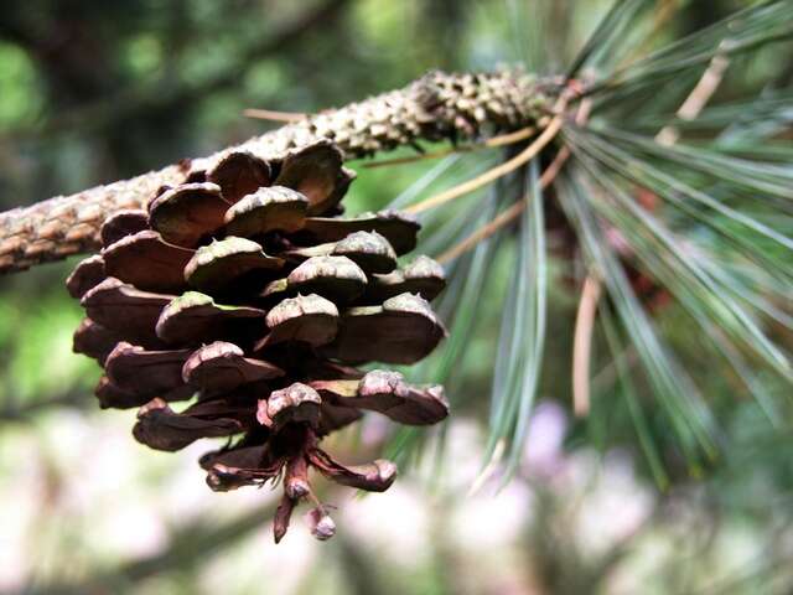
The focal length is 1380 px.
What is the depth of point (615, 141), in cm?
22.7
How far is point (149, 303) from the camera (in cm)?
17.5
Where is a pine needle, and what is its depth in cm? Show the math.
Location: (457, 149)
Edges: (362, 166), (535, 132)
Apparent span = √((535 − 362)² + (166 − 132)²) = 176 px
Actual span ≈ 2.8 cm
Depth = focal length × actual span ÷ apparent span = 1380 × 2.8 ÷ 176 = 22.0 cm
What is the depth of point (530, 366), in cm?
20.8
